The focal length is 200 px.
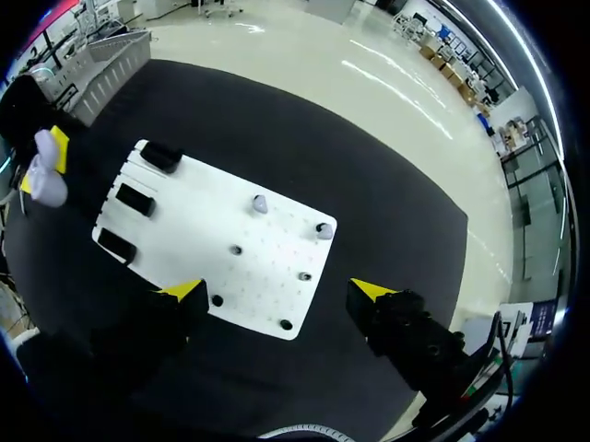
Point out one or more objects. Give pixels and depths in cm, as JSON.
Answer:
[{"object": "board", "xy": [197, 226], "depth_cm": 20.3}]

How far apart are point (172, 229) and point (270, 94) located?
25.0 cm

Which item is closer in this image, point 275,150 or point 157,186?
point 157,186

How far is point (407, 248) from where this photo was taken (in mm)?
256

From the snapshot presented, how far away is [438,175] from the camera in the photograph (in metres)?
0.33

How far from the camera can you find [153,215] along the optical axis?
194mm

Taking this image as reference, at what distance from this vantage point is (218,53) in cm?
28.3

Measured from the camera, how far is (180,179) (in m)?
0.21

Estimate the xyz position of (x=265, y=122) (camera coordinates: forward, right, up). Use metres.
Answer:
(0.257, -0.026, 0.132)

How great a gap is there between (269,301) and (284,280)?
2.9 cm

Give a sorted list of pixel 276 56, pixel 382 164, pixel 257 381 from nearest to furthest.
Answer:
pixel 257 381 → pixel 382 164 → pixel 276 56

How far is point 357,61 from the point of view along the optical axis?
0.38 meters

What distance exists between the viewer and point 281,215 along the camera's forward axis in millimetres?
227

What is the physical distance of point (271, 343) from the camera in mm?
191

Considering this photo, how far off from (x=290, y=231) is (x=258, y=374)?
18.6 cm

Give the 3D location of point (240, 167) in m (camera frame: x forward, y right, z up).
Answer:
(0.234, -0.054, 0.060)

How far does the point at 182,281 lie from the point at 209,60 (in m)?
0.39

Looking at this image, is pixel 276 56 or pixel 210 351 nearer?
pixel 210 351
